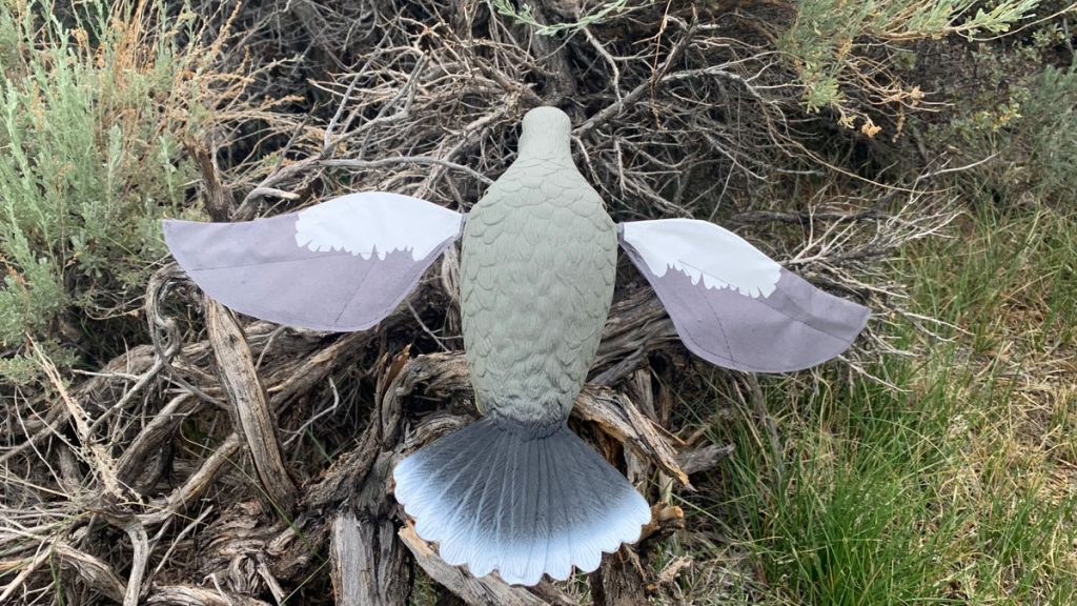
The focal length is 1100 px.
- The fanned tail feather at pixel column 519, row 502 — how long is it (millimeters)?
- 163 millimeters.
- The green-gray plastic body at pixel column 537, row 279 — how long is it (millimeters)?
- 209 millimeters.
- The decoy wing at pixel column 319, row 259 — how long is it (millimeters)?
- 189 millimeters.
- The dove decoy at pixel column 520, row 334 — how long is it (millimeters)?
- 447 millimeters.
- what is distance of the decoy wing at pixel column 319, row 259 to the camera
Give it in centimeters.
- 75.5 centimeters.
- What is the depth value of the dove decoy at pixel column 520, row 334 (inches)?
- 28.1 inches.
